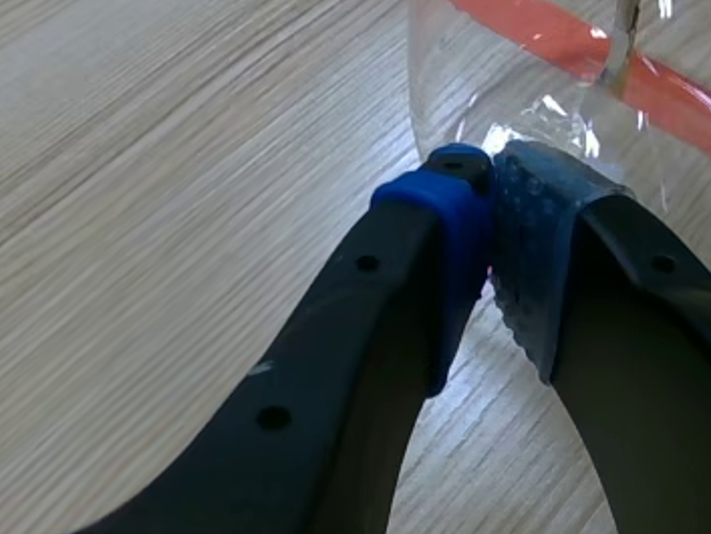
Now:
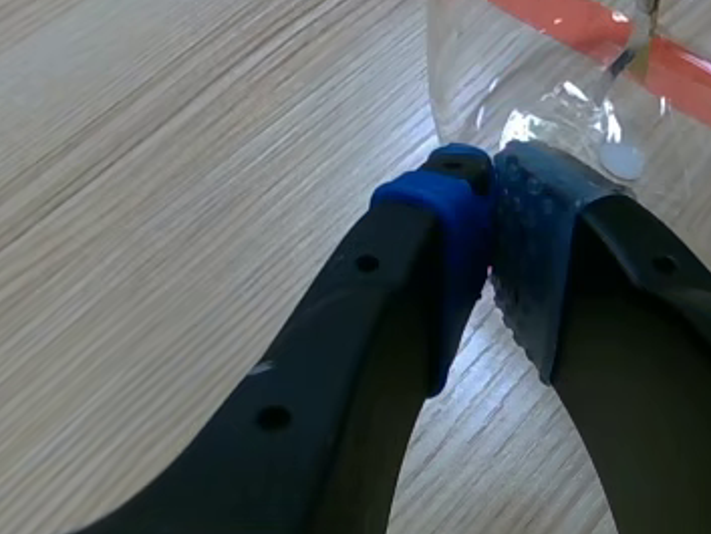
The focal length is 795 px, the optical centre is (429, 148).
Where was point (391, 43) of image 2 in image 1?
[372, 56]
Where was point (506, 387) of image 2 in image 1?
[485, 402]
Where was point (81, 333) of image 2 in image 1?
[58, 347]
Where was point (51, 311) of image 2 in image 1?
[28, 324]
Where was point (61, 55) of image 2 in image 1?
[39, 65]
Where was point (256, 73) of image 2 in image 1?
[237, 85]
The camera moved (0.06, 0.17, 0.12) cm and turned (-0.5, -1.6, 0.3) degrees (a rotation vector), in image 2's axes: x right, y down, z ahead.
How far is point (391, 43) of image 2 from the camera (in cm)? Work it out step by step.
In image 1: (372, 56)
Lens distortion: small
Without the rotation = (372, 56) rotated by (0.5, 1.6, -0.3) degrees = (394, 49)
Shift in y = 49 - 43 = 6 px, too small to triangulate
Depth by eye ≈ 23.6 cm
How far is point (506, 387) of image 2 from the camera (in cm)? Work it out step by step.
In image 1: (485, 402)
Lens distortion: small
Without the rotation = (485, 402) rotated by (0.5, 1.6, -0.3) degrees = (508, 395)
Shift in y = 395 - 387 = 8 px, too small to triangulate
Depth by eye ≈ 16.9 cm
